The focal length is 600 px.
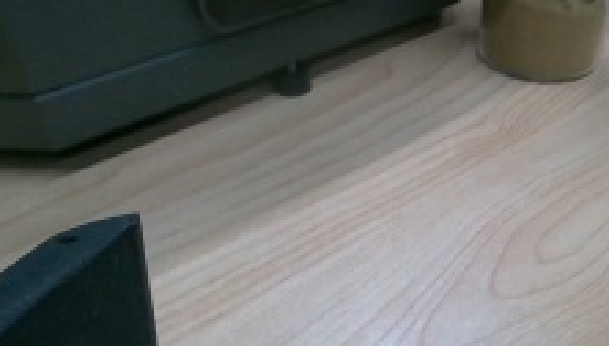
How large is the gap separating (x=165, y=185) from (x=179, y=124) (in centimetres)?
3.4

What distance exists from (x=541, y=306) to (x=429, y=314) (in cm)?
2.6

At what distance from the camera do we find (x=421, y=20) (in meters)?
0.269

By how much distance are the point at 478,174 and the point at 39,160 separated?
0.441 ft

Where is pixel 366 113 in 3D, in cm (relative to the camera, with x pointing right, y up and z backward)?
(2.1, 2.0, -20.3)

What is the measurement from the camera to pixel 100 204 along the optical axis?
0.171 m

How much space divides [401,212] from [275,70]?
0.286 feet

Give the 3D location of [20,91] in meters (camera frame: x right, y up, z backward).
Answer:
(-0.075, 0.021, -0.169)

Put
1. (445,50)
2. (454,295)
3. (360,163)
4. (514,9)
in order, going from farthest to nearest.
(445,50), (514,9), (360,163), (454,295)

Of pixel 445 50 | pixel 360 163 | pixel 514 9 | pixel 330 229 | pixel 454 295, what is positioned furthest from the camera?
pixel 445 50

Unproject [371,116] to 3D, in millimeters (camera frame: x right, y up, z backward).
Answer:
(23, 19, -201)

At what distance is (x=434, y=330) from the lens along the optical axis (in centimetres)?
12.8

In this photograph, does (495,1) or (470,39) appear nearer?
(495,1)

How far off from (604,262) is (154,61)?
0.454 ft

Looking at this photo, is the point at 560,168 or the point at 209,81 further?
the point at 209,81

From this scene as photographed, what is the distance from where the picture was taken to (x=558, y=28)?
0.675 ft

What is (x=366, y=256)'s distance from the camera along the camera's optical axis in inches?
5.77

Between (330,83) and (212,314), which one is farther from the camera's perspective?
(330,83)

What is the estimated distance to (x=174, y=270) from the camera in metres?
0.148

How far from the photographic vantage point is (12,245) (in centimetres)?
16.1

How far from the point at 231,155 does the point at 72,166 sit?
0.158ft

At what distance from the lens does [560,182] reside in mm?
165

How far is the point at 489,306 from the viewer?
13.1 cm
